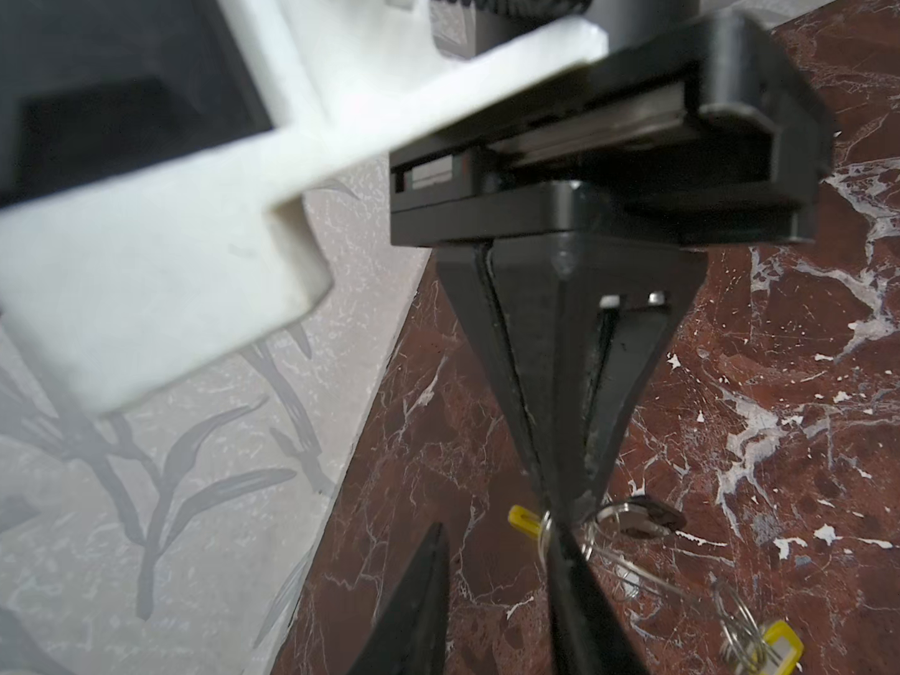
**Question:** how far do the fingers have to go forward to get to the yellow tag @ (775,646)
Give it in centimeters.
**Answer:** 6.6

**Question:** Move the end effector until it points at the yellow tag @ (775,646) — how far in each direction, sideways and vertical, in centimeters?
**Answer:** right 15.7; down 17.6

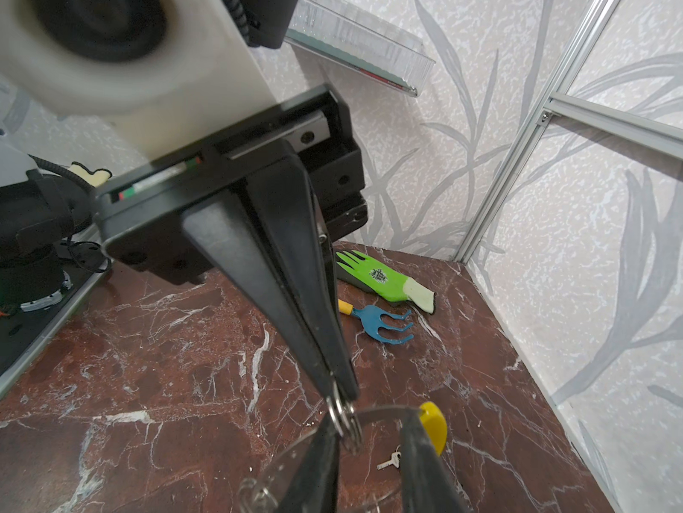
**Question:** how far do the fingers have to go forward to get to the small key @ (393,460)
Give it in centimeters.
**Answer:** 14.4

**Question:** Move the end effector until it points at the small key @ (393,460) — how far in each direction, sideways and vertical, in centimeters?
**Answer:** right 3.4; down 26.9

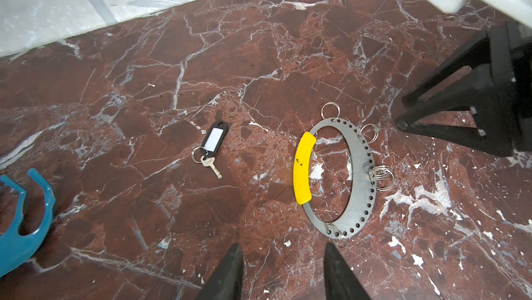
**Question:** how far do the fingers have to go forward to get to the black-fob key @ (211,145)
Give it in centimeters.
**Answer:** 15.3

